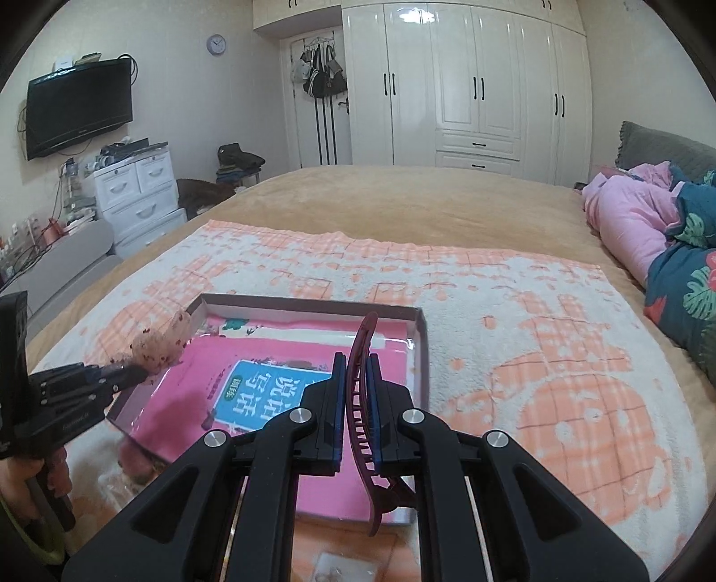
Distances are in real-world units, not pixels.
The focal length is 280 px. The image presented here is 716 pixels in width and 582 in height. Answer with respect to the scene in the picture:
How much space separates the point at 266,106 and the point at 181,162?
1.38m

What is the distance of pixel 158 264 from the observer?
1.725 feet

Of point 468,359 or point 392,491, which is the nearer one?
point 392,491

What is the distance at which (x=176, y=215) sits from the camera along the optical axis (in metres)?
1.35

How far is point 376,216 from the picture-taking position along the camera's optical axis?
676mm

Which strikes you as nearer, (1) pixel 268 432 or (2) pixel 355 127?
(1) pixel 268 432

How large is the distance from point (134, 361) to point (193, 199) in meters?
1.66

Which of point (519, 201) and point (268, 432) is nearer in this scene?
point (268, 432)

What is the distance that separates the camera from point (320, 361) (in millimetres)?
293

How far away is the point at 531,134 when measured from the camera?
1.77 m

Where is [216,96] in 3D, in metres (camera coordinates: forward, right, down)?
(1.738, -1.229, -1.763)

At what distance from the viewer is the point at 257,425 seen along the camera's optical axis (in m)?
0.23

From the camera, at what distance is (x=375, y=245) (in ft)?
1.70

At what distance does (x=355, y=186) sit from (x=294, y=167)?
101.72 inches

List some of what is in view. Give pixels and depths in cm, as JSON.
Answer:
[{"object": "tan bed", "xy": [402, 201], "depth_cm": 80.4}, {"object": "wardrobe", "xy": [470, 81], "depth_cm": 169.8}]

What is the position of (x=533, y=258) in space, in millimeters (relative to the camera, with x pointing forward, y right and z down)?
(470, 361, -73)

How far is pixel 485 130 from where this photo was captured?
6.285ft

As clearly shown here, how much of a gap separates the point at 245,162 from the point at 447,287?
225.4 centimetres
